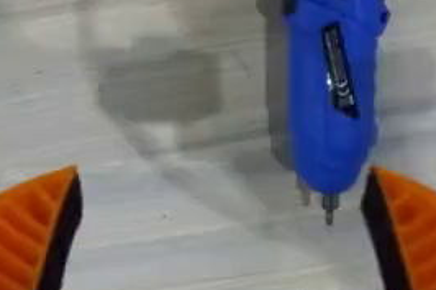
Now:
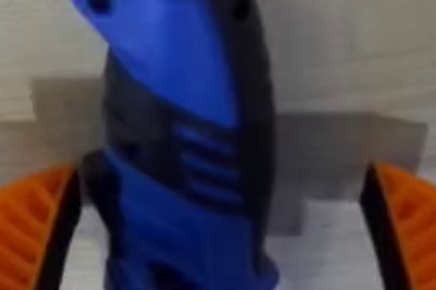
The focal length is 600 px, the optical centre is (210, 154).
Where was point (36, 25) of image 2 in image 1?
out of view
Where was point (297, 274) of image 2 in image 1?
[396, 42]
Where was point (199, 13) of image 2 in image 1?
out of view
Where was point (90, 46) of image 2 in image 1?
out of view
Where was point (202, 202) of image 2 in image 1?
out of view
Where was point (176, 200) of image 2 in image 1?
out of view
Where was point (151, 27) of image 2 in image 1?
out of view
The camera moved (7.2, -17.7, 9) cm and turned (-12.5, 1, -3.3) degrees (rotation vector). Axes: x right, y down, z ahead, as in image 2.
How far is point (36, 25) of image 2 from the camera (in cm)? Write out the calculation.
Same point in image 1: out of view, so can't triangulate
Estimated depth ≈ 17.4 cm
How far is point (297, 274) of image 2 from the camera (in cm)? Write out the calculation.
Same point in image 1: (396, 42)
Lens distortion: small
Corrected for the turn = (396, 42) rotated by (12.5, -1, 3.3) degrees = (407, -89)
Disparity in y = -89 − 274 = -363 px
Pixels from centre = -89 − 154 = -243 px
Depth = (focal length × move down − pixels from centre × move ahead) ÷ disparity = (600 × (-17.7) − (-243) × 9) ÷ (-363) = (-10620 − (-2187)) ÷ (-363) = -8433 ÷ (-363) = 23.2 cm
